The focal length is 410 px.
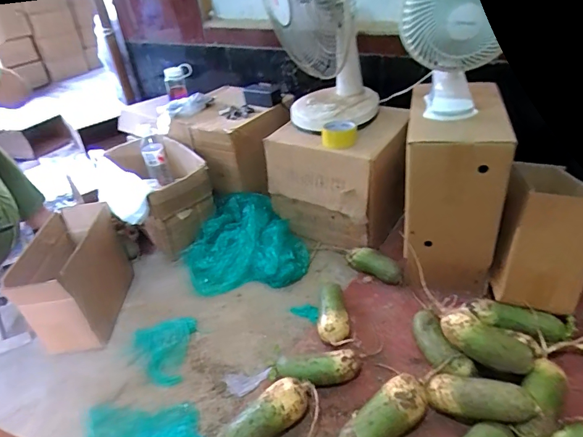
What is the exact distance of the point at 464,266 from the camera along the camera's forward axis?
883mm

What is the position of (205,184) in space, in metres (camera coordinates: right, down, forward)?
(-0.217, -0.087, 1.040)

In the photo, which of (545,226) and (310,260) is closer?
(545,226)

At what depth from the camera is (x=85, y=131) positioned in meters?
1.658

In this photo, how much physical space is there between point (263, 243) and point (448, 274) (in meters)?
0.446

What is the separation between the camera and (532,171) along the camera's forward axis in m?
0.807

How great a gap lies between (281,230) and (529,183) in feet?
1.909

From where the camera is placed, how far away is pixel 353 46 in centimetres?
94.5

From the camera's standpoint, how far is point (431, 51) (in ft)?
2.400

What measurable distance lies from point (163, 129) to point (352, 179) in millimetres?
603

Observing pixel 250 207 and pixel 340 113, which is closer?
pixel 340 113

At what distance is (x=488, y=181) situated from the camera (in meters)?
0.766

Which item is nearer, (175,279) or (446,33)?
(446,33)

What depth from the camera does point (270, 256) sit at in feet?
3.315

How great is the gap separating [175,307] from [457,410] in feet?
2.125

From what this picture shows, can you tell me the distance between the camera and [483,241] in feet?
2.758

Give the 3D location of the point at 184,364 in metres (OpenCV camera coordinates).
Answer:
(-0.229, 0.312, 0.875)

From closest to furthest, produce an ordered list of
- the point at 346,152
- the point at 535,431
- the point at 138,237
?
the point at 535,431, the point at 346,152, the point at 138,237

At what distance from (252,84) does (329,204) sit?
0.448 meters

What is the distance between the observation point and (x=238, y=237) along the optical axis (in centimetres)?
107.1

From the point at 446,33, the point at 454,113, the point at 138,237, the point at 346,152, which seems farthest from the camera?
the point at 138,237

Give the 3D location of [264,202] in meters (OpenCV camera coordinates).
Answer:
(-0.076, -0.044, 1.136)

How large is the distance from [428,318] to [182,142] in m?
0.793
